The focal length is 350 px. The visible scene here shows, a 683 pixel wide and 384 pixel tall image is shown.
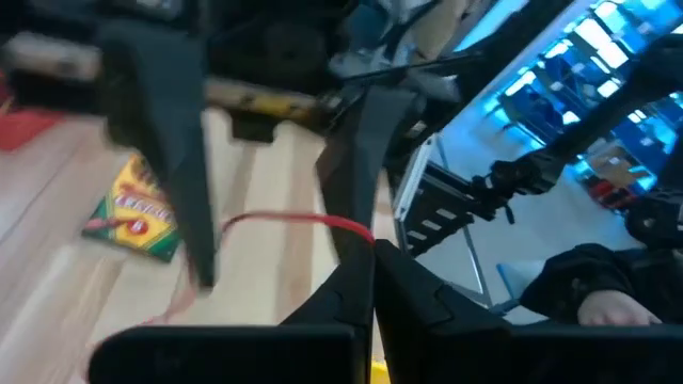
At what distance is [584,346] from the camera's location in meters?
0.04

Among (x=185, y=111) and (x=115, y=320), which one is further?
(x=115, y=320)

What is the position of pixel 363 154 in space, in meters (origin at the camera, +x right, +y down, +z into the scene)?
(0.008, -0.017, 0.142)

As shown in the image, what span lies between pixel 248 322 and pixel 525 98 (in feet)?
15.56

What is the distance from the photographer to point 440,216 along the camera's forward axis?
2.318ft

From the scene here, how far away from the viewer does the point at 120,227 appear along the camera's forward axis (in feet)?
0.96

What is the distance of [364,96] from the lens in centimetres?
14.5

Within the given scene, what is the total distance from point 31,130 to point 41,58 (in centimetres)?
24.5

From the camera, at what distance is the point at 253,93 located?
146 millimetres

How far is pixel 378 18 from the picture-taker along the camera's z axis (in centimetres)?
190.3

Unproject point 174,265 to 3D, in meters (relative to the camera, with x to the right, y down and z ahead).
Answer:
(-0.151, 0.062, 0.307)

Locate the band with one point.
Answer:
(342, 222)

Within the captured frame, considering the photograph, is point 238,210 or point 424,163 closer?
point 238,210

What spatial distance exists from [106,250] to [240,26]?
0.798 feet

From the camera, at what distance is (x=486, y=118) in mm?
4386

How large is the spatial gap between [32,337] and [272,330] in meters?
0.29

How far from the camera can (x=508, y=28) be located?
448 mm

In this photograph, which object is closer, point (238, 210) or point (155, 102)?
point (155, 102)
